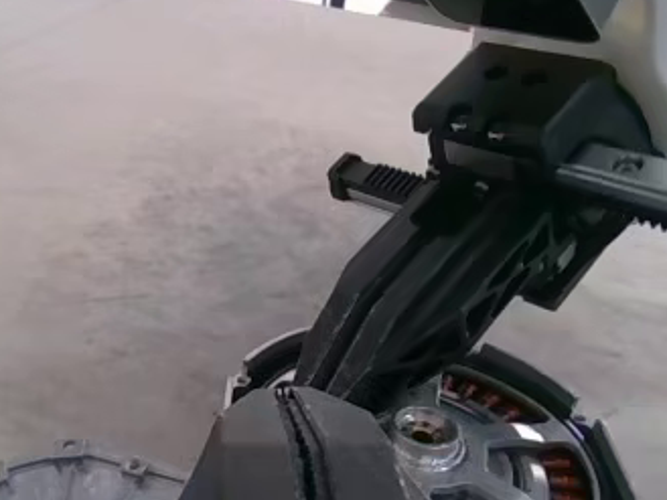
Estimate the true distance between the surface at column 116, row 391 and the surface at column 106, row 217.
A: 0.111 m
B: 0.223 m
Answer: A
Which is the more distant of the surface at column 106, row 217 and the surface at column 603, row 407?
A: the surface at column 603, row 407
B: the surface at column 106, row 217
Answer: B
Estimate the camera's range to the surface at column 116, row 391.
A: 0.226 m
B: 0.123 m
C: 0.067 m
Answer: A
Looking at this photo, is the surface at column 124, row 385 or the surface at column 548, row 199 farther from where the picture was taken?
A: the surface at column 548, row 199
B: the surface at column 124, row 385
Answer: B
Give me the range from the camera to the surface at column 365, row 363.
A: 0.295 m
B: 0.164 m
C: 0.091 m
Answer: B
